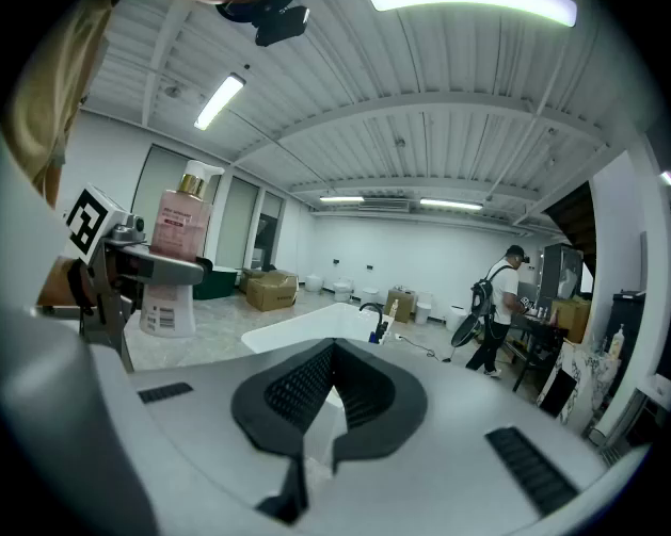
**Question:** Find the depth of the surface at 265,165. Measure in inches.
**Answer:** 116.7 inches

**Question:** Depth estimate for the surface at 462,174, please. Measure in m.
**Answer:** 1.951 metres

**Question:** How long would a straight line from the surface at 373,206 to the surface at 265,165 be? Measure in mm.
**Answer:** 2678 millimetres

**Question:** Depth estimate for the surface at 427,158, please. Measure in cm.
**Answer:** 189.5 centimetres

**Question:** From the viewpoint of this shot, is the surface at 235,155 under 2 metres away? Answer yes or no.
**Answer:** no

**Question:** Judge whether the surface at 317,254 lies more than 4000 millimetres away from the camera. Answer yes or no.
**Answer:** yes

